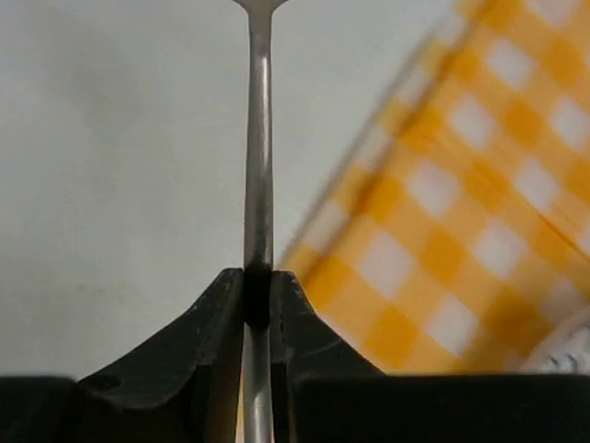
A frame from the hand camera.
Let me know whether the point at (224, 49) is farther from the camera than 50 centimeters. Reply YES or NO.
NO

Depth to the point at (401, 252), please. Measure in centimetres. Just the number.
27.1

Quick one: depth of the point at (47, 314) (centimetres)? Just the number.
23.4

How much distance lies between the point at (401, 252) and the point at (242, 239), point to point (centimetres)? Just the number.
7.9

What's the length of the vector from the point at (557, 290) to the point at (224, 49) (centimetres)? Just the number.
22.0

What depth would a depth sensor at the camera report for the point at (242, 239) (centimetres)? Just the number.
26.1

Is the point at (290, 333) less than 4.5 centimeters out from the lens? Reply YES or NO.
NO

